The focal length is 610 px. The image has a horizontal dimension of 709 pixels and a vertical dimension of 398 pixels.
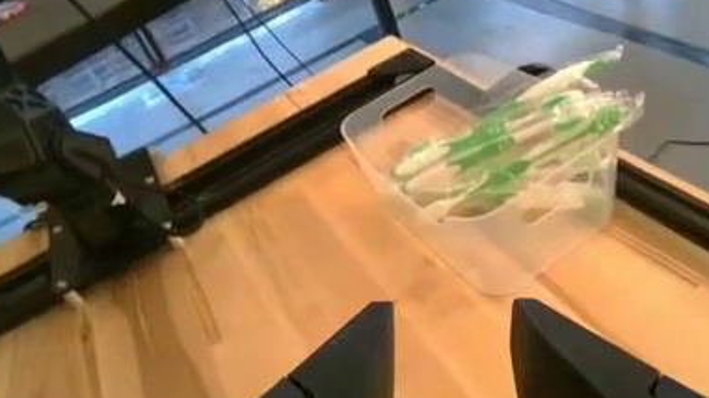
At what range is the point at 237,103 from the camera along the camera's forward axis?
3100mm

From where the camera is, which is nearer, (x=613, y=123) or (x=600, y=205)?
(x=613, y=123)

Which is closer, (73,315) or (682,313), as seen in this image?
(682,313)

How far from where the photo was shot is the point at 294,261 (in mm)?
522

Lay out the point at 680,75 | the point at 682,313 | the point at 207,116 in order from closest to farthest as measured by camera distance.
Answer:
the point at 682,313, the point at 680,75, the point at 207,116

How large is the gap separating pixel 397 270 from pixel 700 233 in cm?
21.7

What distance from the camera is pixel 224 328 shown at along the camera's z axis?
1.601 feet

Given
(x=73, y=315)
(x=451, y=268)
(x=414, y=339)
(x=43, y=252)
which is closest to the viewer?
(x=414, y=339)

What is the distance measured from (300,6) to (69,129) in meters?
3.416

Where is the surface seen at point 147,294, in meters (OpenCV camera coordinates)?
(-0.186, 0.087, 0.558)

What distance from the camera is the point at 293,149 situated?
64.6 cm

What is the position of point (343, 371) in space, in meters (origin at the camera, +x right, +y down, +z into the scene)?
(-0.001, 0.022, 0.075)

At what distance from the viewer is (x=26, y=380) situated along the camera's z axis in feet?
1.716

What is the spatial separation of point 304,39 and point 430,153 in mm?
3036

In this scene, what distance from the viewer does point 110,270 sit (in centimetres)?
59.5

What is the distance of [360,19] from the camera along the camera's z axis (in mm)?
3328

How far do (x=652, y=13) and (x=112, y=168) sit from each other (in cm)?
237.4

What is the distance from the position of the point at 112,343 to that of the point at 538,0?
8.996ft

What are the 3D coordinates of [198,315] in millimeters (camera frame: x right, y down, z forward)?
(-129, 98, 512)

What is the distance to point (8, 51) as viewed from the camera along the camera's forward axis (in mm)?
864

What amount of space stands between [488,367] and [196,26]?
3.655 m

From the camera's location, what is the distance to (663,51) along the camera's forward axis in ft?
6.957

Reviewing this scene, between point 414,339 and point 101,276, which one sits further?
point 101,276
